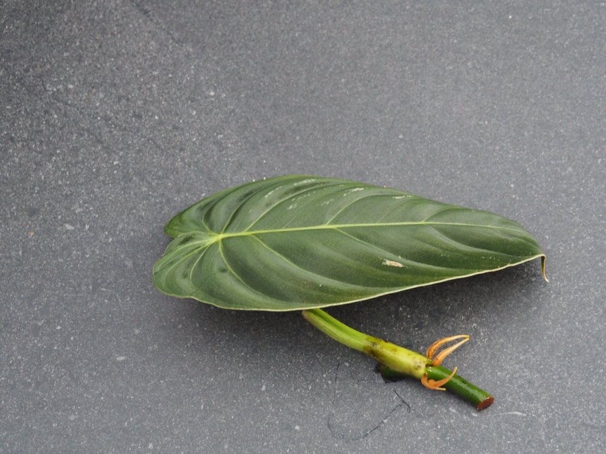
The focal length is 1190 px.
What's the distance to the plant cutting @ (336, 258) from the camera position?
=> Depth: 64.4 cm.
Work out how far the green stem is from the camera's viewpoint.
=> It's 68.9 cm away.
